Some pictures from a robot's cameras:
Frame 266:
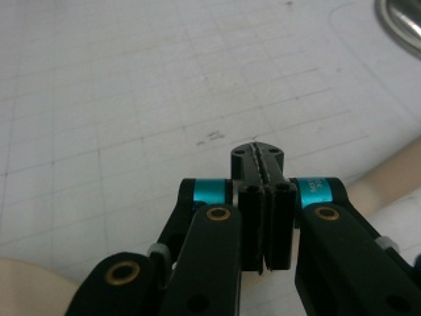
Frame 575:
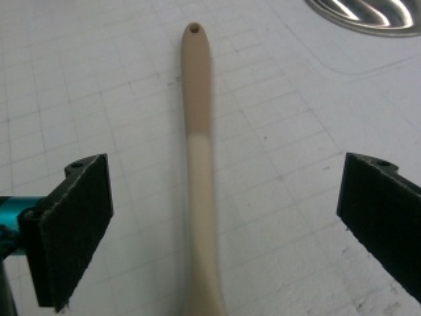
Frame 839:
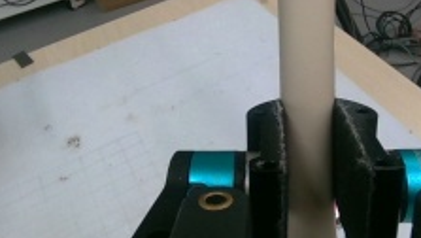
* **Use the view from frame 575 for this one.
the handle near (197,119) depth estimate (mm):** 199
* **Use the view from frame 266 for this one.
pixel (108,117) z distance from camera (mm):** 171
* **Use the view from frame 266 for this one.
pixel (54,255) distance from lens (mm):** 128
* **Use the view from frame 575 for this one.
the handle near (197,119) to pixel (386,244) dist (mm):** 140
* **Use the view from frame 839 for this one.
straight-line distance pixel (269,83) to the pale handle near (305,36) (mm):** 445
